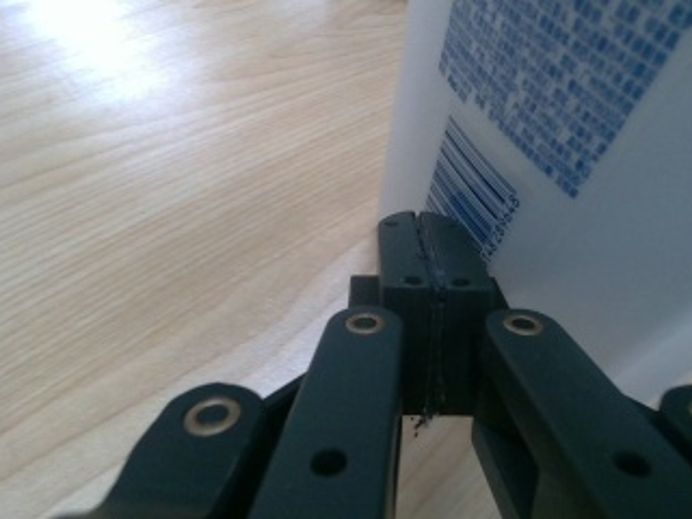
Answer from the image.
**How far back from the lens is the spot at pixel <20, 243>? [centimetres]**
16.3

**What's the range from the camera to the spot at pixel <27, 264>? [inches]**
6.2

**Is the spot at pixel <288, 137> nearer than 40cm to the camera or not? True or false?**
True

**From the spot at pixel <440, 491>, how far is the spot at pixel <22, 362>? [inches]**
4.8

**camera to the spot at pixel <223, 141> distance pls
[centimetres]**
18.9

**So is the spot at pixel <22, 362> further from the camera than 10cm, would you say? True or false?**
True

